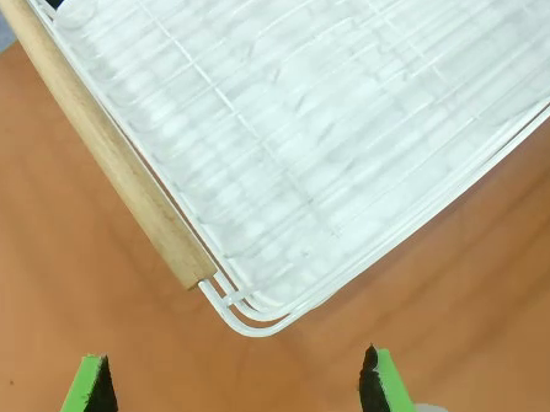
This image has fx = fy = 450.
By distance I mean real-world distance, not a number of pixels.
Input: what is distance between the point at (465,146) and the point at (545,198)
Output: approximately 7.6 cm
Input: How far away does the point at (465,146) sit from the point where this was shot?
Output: approximately 30.8 cm
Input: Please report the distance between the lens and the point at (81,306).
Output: approximately 29.5 cm
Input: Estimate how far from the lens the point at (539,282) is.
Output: approximately 28.8 cm
